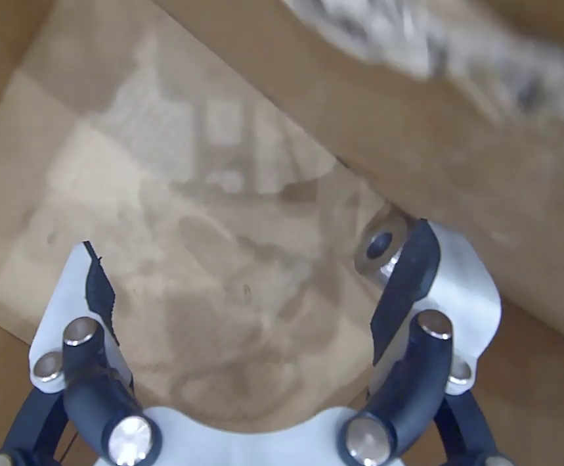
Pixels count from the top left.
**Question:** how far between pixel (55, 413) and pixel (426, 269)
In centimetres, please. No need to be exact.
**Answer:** 10

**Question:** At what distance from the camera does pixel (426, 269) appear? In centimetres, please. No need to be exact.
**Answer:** 9

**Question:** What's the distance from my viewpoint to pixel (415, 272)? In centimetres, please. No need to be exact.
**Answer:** 9

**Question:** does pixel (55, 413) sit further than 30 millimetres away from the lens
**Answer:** yes

